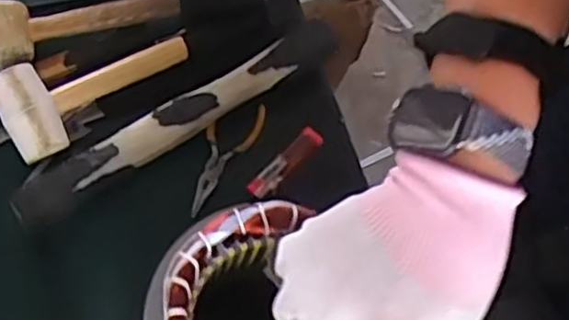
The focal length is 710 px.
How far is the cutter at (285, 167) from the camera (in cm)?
62.6
